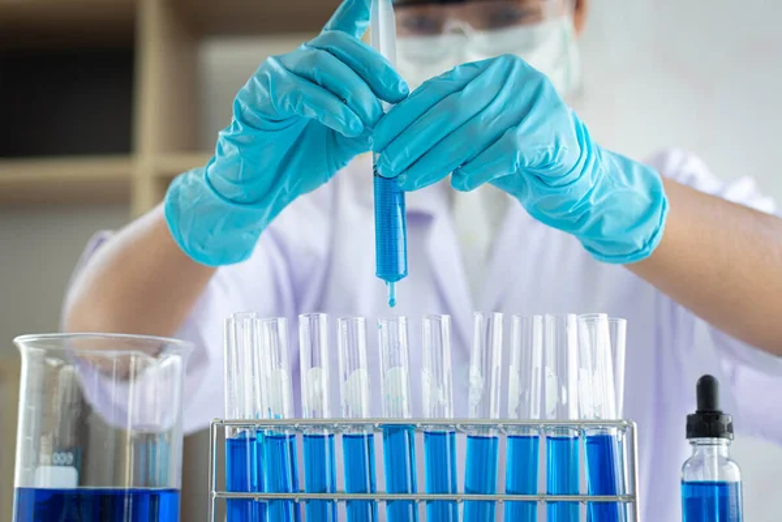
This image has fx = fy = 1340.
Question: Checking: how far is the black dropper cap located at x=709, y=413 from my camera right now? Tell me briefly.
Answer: The depth of the black dropper cap located at x=709, y=413 is 735 mm.

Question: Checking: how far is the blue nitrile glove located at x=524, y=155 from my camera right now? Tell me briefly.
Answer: The depth of the blue nitrile glove located at x=524, y=155 is 796 mm.

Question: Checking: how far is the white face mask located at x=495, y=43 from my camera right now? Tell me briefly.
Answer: The depth of the white face mask located at x=495, y=43 is 1216 mm.

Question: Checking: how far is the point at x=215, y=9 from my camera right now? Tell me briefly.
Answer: The depth of the point at x=215, y=9 is 1536 mm.

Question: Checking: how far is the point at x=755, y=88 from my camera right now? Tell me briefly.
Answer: The depth of the point at x=755, y=88 is 1390 mm.

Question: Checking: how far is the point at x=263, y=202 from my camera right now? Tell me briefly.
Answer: The depth of the point at x=263, y=202 is 904 mm.

